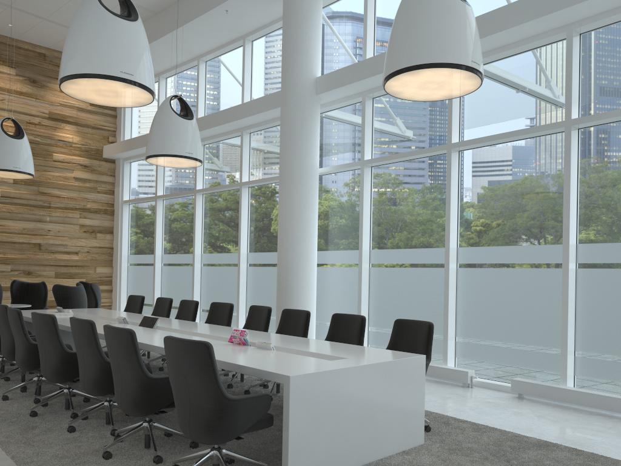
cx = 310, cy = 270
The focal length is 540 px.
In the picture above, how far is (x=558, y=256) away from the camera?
20.7 feet

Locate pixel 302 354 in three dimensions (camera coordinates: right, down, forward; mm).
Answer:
(-64, 709, 4522)

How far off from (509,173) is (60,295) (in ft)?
24.1

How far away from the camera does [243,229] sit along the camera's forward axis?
10.7 m

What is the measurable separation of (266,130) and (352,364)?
7.52 meters

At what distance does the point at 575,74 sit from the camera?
20.1 feet

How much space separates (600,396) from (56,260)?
12.0 m

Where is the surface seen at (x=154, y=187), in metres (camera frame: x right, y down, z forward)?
(-3.85, -2.03, 13.26)

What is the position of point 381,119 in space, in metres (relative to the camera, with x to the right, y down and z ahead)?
(1.11, -2.36, 8.41)

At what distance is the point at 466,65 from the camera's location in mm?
4416

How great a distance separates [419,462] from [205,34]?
9.62m

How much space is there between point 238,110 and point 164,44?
2.62 m

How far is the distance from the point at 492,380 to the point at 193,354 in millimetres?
4859

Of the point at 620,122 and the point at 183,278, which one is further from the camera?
the point at 183,278

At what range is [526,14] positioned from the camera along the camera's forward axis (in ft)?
20.0

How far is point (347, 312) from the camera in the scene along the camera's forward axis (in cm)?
885

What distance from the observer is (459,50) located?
4389 millimetres

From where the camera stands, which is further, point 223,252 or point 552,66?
point 223,252

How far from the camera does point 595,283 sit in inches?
236

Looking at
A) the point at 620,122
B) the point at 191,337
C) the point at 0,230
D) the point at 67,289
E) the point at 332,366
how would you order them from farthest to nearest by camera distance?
the point at 0,230, the point at 67,289, the point at 620,122, the point at 191,337, the point at 332,366

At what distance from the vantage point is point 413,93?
4993 millimetres

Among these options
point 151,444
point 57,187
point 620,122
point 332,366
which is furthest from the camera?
point 57,187
